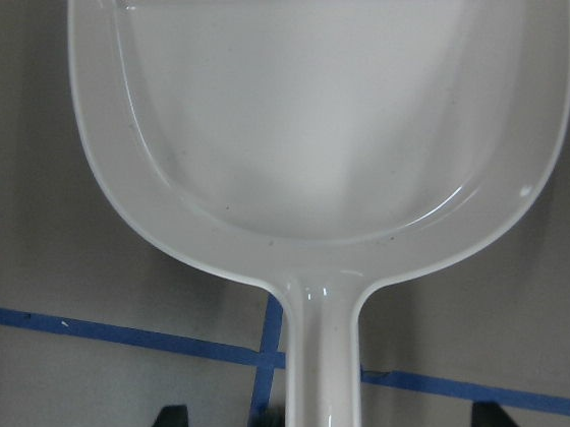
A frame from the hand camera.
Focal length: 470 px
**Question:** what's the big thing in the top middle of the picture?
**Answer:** the head of a white spoon rest

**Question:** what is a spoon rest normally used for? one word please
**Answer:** resting

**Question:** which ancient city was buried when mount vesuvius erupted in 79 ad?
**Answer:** pompeii

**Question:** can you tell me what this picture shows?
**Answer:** a shiny white spoon-shaped object with a wide shallow head and a narrow handle, over a grey surface marked with blue lines.

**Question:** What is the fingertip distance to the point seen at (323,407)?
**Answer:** The point seen at (323,407) is 3.3 cm away.

